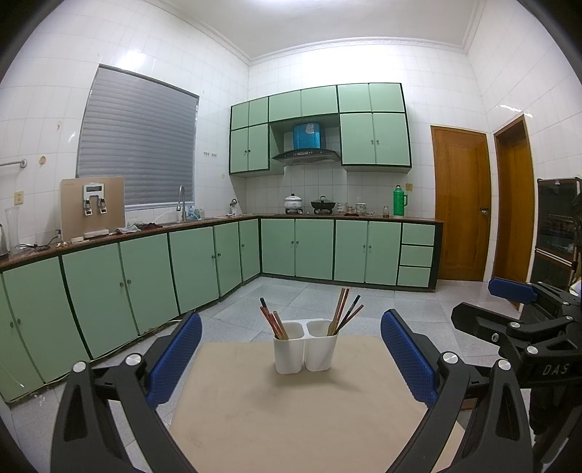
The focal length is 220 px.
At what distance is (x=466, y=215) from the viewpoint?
2.169 metres

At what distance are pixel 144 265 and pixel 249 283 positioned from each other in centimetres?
141.6

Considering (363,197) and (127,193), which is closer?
(127,193)

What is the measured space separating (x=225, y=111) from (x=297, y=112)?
3.505 ft

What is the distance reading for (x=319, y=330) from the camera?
526 mm

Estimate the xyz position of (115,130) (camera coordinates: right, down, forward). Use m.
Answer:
(-1.550, -1.043, 1.306)

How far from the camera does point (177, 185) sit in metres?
2.122

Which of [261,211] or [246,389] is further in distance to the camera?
[261,211]

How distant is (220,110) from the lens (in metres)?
2.531

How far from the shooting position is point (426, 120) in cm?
212.6

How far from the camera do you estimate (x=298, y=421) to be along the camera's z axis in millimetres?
347

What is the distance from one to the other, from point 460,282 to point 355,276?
1.488 metres

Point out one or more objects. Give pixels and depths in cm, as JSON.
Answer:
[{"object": "green flask", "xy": [399, 200], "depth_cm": 209.7}, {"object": "small beige table", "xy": [291, 407], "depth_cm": 38.5}, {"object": "white two-compartment utensil holder", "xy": [305, 346], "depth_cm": 47.2}]

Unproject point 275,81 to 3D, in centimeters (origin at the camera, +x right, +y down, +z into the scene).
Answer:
(-22.9, -258.6, 276.6)

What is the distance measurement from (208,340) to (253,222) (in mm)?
1552

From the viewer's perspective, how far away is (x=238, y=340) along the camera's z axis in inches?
56.55

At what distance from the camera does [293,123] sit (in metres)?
2.558

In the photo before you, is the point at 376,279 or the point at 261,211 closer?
the point at 376,279
